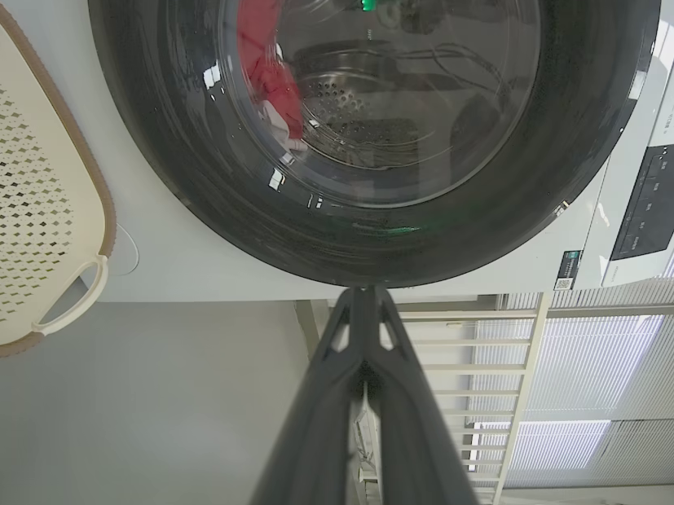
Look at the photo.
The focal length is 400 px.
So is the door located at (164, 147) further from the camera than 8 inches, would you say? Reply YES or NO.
YES
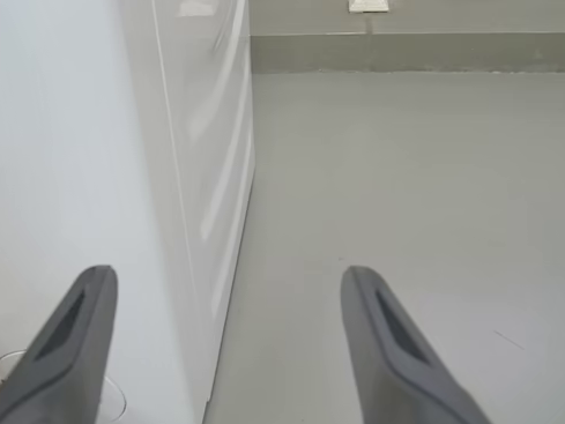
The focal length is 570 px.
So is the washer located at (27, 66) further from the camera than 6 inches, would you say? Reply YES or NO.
YES
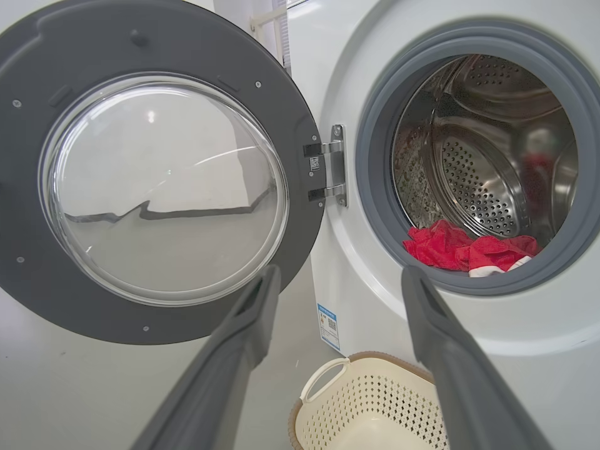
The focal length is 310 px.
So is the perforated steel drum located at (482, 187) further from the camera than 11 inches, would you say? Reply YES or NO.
YES
